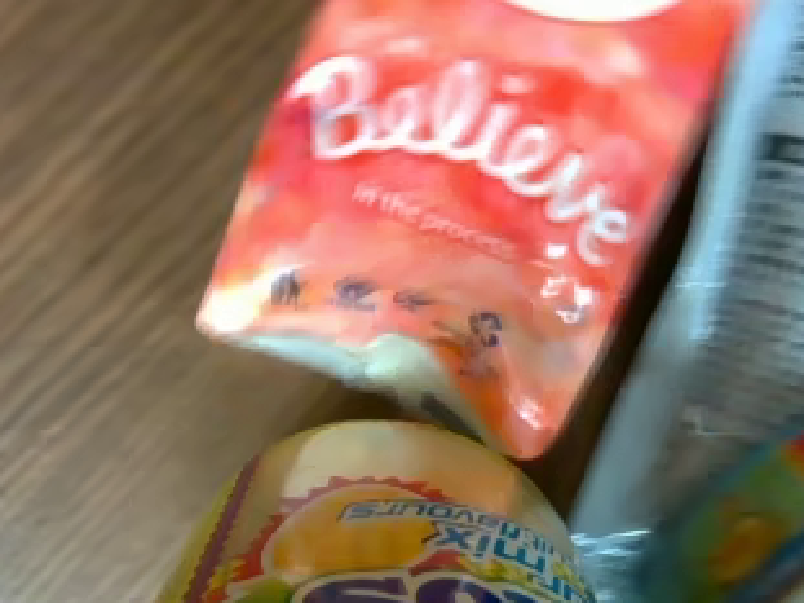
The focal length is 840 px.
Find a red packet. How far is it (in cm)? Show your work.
Position in the image: (484, 125)
Edges: (301, 56), (662, 205)
Apparent span = sqrt((662 - 301)^2 + (205 - 56)^2) = 391 px
Actual span: about 4.7 cm
Distance = focal length * actual span / apparent span = 840 * 4.7 / 391 = 10.1 cm
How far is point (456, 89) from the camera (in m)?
0.096
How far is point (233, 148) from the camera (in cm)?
12.9
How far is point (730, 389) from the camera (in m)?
0.121
